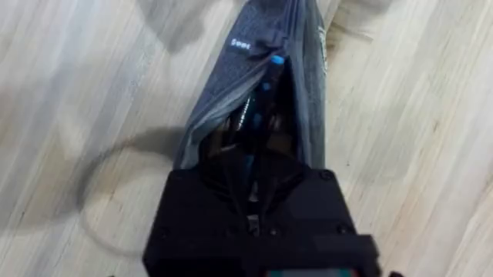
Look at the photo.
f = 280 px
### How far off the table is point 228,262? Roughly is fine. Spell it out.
Eighteen centimetres

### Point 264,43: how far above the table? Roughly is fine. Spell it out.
Ten centimetres

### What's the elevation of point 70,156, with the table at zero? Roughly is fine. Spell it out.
Zero centimetres

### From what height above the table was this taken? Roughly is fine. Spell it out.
Twenty-seven centimetres

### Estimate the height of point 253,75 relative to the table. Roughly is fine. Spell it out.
Ten centimetres

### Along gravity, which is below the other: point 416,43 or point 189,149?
Point 416,43

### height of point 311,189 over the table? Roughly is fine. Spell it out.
Fifteen centimetres

